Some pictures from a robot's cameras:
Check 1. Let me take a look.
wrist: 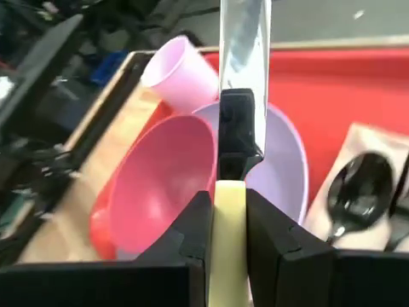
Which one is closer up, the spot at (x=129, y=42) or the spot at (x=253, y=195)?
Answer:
The spot at (x=253, y=195)
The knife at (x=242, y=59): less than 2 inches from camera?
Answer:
No
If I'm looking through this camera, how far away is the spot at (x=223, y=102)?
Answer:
4.2 inches
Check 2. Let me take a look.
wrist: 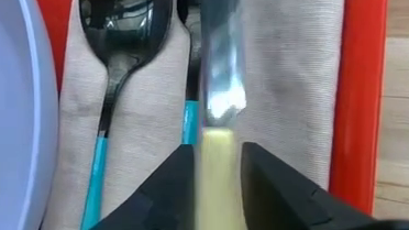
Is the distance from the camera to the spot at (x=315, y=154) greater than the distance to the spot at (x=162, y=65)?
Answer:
No
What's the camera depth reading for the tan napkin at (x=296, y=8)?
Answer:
5.0 inches
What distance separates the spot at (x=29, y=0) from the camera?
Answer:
5.5 inches
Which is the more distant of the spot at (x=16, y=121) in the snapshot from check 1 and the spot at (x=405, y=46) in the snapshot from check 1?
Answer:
The spot at (x=16, y=121) in the snapshot from check 1
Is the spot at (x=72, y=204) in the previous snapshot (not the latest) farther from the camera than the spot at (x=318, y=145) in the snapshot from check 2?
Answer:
Yes
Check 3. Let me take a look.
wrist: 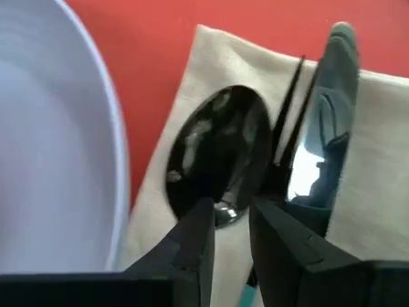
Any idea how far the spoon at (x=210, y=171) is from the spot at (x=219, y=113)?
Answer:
0.9 inches
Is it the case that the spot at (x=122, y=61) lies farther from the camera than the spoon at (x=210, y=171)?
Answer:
Yes
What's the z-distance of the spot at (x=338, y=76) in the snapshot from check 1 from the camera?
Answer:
11.9 inches
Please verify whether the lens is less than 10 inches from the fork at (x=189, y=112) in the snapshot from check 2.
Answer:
Yes
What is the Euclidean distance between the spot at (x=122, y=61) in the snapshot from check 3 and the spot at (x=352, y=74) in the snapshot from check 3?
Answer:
4.6 inches
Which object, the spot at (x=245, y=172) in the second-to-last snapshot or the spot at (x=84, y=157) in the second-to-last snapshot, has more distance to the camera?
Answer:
The spot at (x=84, y=157) in the second-to-last snapshot
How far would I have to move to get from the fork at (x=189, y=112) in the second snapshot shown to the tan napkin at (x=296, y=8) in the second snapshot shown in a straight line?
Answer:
2.2 inches
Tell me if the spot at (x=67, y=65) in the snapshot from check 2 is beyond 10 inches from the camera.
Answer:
No
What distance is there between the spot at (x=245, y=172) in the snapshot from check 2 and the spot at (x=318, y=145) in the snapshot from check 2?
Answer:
1.5 inches
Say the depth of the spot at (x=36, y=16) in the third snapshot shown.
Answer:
6.2 inches
